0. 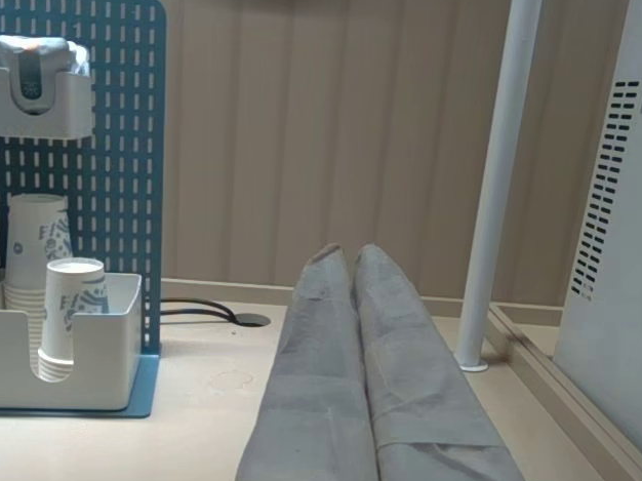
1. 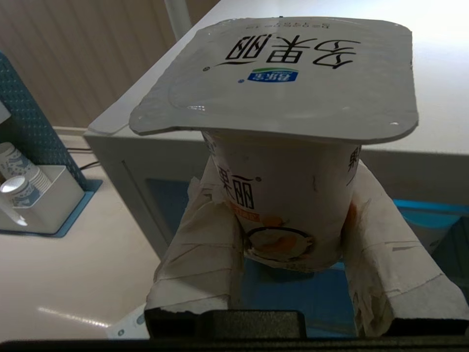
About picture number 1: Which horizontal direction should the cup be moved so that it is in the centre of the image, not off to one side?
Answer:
right
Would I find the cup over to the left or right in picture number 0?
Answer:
left
